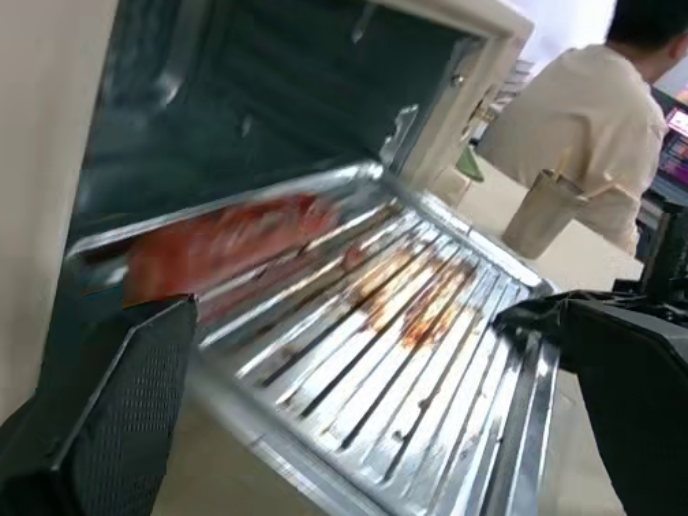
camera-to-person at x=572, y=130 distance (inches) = 42.4
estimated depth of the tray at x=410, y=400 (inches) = 9.0
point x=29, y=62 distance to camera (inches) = 3.8
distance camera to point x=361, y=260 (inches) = 12.3
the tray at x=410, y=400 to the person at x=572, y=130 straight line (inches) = 39.3
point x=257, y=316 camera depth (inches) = 8.8
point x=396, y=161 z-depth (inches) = 15.6
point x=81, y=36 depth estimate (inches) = 3.8
